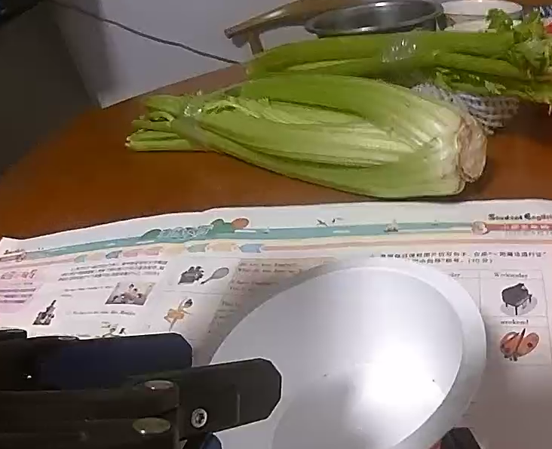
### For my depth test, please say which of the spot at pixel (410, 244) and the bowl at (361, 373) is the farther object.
The spot at pixel (410, 244)

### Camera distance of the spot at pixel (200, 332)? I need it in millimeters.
256 mm

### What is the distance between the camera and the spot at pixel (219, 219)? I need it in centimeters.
34.4 cm

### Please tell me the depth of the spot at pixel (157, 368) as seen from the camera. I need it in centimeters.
16.1 cm

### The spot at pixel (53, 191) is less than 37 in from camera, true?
Yes

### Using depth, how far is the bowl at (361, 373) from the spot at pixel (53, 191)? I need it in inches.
19.1 in

